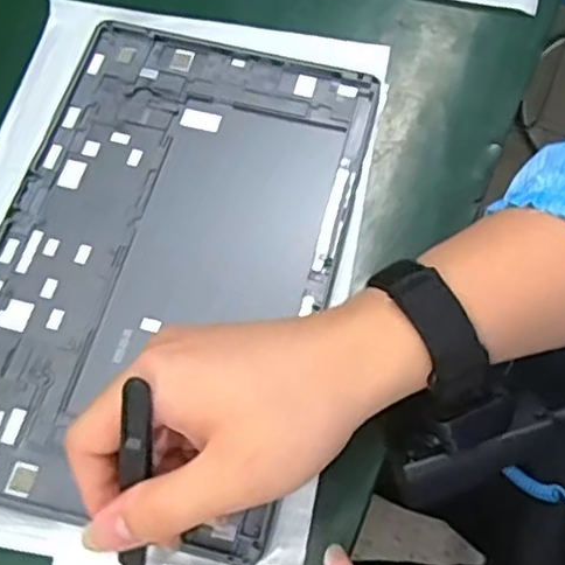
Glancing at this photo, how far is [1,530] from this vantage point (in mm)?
337

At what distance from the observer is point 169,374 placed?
0.27 m

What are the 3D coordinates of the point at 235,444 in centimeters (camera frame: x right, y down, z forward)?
(-1.6, 5.6, 27.0)

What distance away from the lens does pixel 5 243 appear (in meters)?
0.39

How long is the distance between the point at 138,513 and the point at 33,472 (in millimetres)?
91

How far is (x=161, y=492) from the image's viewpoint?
0.905ft

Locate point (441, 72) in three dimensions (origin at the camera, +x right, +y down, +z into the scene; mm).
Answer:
(92, -121, 414)

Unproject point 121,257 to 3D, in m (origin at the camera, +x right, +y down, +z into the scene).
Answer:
(-0.080, -0.013, 0.382)

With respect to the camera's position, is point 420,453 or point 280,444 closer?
point 280,444

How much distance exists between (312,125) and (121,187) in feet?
0.35

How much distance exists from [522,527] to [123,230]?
1.066 ft

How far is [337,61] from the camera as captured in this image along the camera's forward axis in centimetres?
41.2

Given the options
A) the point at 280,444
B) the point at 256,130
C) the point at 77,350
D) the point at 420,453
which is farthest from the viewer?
the point at 256,130

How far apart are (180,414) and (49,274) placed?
0.14 meters

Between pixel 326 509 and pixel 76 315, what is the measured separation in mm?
149

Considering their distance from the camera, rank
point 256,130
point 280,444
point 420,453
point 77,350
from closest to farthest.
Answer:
point 280,444 < point 420,453 < point 77,350 < point 256,130

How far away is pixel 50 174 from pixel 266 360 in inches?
7.39

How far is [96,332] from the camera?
0.37 metres

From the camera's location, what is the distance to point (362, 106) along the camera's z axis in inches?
15.96

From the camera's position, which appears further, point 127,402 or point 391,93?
point 391,93

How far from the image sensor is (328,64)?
0.41m

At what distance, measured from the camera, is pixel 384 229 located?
382 mm

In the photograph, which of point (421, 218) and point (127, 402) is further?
point (421, 218)
